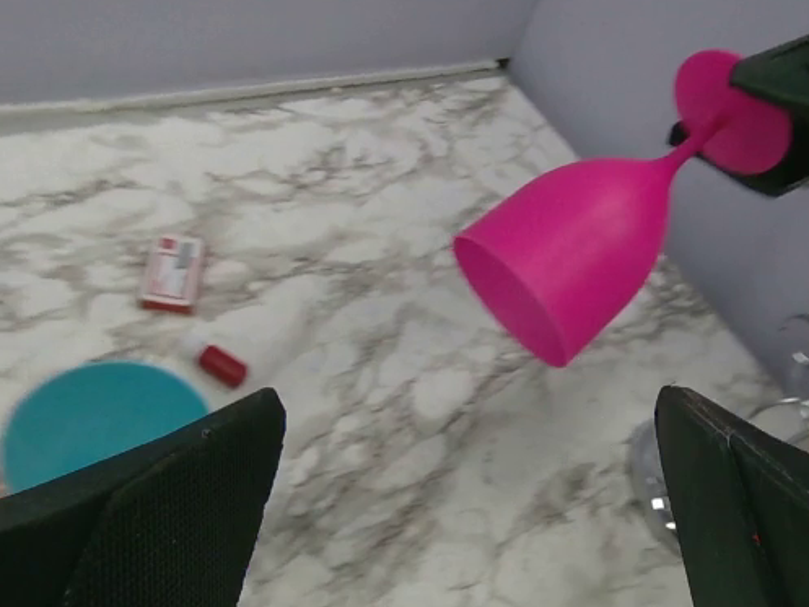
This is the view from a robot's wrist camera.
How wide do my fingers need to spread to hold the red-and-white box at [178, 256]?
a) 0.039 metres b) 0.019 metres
a) 0.039 metres
